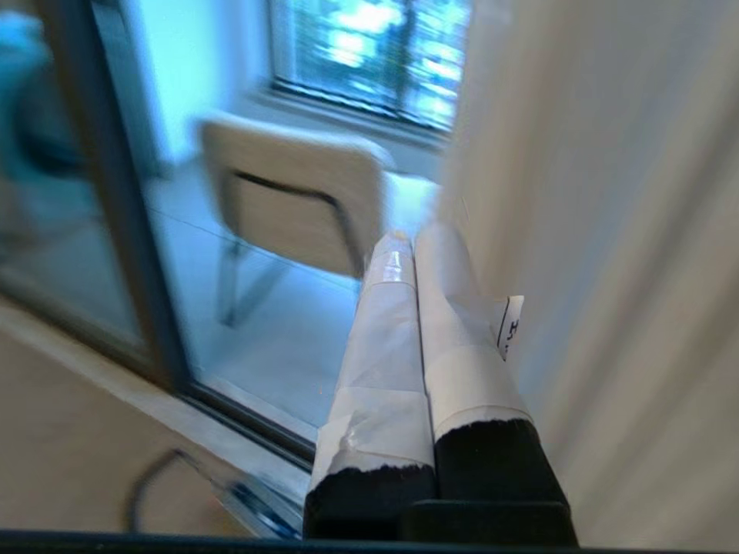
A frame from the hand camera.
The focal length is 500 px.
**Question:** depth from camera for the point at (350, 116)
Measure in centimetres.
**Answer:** 267 centimetres.

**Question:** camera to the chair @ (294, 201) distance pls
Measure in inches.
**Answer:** 53 inches.

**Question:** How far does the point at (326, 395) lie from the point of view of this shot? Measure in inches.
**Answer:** 66 inches.

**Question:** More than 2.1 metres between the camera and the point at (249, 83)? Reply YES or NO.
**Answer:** YES.

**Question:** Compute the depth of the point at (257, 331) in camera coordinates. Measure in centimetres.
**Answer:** 187 centimetres.

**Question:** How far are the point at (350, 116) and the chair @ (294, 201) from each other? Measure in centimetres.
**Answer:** 150 centimetres.

